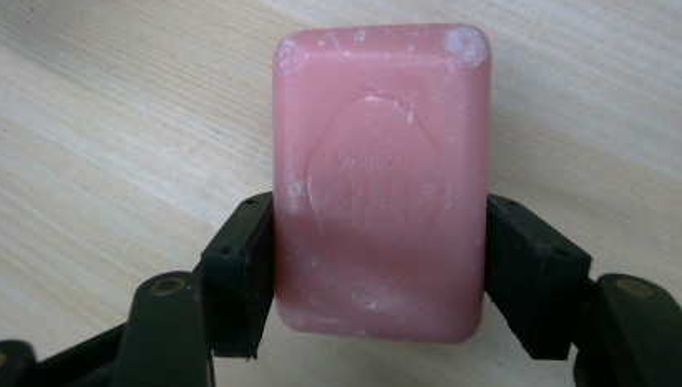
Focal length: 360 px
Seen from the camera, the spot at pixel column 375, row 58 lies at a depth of 7.3 cm.
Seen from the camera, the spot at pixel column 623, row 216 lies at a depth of 10.8 cm.
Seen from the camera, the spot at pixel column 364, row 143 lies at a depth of 7.6 cm.
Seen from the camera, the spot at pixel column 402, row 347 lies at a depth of 12.7 cm.
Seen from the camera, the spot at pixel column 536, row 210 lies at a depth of 11.3 cm.
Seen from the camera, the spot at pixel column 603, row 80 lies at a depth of 10.5 cm.
